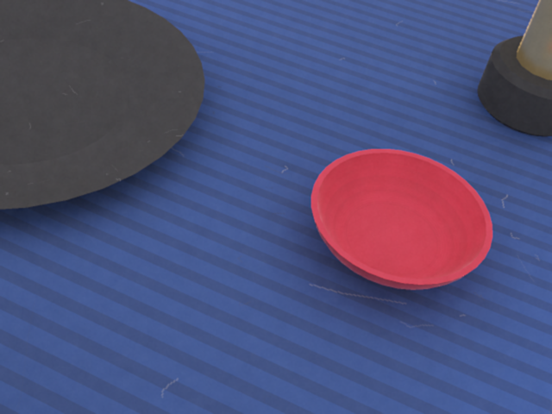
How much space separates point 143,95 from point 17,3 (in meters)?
0.123

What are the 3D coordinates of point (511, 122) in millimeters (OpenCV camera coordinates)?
(147, -53, 402)

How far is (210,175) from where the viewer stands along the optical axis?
0.352 metres

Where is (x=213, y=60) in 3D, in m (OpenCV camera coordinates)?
(-0.042, -0.097, 0.426)

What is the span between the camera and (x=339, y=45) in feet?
1.492

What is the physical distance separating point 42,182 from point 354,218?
159mm

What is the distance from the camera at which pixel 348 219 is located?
0.334m

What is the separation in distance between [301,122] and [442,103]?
9.9 centimetres

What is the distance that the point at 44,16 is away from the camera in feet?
1.386

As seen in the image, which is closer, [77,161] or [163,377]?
[163,377]

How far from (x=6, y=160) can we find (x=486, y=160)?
272 millimetres

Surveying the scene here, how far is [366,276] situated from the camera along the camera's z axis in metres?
0.291

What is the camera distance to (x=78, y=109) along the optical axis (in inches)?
14.65

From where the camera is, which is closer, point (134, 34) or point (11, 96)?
point (11, 96)

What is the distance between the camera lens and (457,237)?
12.84 inches

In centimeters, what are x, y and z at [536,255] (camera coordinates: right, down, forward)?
(13.6, 2.6, 33.6)

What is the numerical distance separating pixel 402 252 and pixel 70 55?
243 millimetres

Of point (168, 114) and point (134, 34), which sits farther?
point (134, 34)

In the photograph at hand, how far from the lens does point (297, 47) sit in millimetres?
447

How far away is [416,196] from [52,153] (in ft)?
0.648

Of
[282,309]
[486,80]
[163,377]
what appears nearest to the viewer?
[163,377]

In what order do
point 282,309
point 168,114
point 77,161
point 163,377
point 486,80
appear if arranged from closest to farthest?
point 163,377
point 282,309
point 77,161
point 168,114
point 486,80

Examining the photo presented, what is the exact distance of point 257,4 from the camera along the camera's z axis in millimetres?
481
